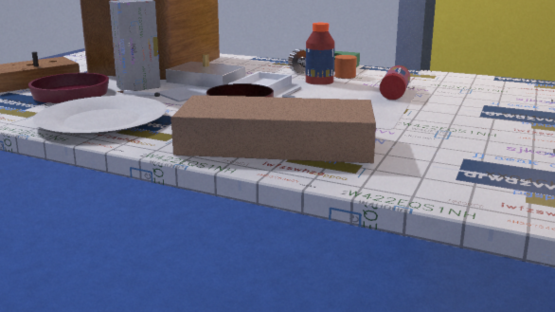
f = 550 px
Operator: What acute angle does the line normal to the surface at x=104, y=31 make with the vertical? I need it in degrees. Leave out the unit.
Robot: 90
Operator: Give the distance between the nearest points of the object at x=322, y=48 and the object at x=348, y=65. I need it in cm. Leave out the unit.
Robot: 2.5
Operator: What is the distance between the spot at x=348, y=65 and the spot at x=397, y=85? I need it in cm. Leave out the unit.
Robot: 17.6
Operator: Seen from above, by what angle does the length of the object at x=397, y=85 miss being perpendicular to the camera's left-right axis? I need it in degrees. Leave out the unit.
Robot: 18
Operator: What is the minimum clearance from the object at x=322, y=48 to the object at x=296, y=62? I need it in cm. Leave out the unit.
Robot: 1.7
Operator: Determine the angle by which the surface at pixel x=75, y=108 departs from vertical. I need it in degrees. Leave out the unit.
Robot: 74
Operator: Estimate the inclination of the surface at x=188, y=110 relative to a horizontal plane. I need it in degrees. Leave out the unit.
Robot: 0
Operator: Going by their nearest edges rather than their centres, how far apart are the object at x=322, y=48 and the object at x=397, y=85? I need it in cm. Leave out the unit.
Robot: 9.9
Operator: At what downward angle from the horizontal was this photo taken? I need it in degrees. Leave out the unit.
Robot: 21
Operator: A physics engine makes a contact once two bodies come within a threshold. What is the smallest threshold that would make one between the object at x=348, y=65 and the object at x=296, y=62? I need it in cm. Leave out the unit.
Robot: 3.3
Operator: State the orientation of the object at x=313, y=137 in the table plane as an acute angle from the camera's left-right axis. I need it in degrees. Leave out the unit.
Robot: 6
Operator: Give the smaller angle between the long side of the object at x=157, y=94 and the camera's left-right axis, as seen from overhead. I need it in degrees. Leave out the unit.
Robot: 16
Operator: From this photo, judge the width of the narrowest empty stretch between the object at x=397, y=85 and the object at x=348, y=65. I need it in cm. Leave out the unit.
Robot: 8.3
